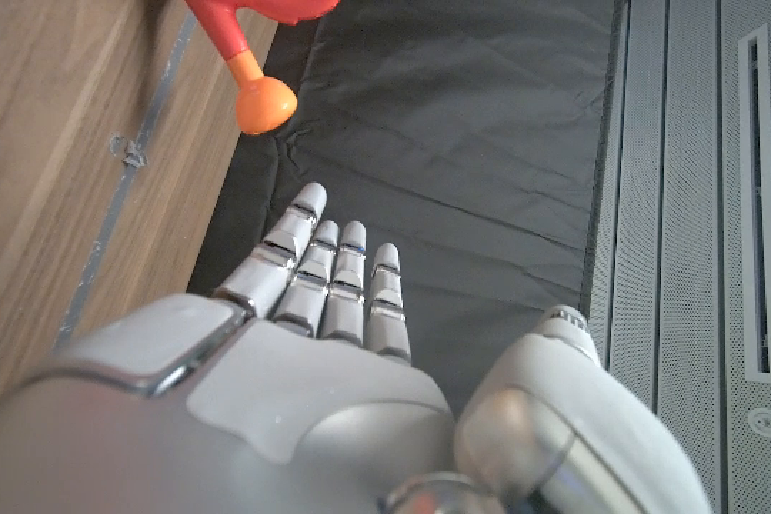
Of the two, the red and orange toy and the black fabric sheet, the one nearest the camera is the red and orange toy.
